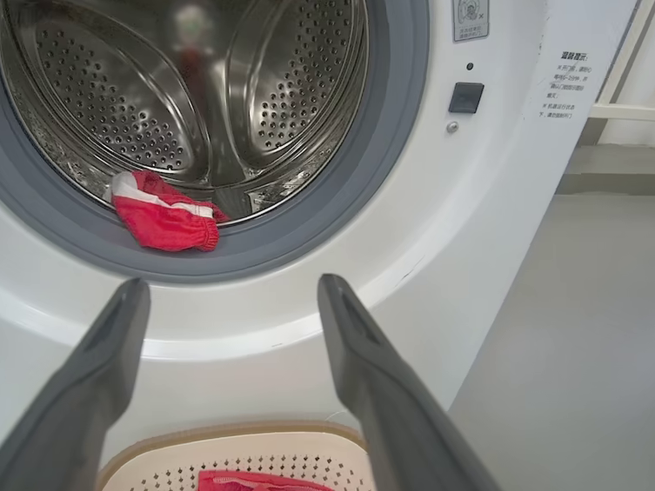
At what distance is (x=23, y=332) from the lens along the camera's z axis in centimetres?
31.7

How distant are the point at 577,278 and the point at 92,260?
37.17 inches

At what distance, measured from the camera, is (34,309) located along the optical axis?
0.321 m

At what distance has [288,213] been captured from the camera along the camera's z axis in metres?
0.380

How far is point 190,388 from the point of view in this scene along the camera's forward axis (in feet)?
1.335

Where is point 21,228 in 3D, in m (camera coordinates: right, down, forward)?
(-0.229, -0.011, 0.281)

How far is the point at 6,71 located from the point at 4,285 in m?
0.169

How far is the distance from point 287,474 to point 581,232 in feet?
3.104

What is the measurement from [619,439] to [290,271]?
1.854 feet

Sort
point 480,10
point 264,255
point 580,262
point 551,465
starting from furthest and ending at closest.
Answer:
point 580,262 > point 551,465 > point 264,255 > point 480,10

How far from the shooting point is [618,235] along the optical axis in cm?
112.2

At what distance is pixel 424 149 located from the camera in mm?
335

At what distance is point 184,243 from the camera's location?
1.173 feet

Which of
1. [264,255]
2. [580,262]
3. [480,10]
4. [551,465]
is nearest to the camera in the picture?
[480,10]

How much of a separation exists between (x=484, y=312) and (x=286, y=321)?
187mm

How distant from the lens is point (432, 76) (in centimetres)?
30.2

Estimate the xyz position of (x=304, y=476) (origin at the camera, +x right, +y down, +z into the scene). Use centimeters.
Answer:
(-2.6, 25.3, 47.9)

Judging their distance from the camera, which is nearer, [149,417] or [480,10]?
[480,10]

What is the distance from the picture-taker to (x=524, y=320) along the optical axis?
837 mm

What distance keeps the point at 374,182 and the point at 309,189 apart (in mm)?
65

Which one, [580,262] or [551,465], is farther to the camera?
[580,262]

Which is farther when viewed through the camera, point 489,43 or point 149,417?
point 149,417

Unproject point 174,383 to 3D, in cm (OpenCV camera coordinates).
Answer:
(-14.7, 13.5, 39.7)
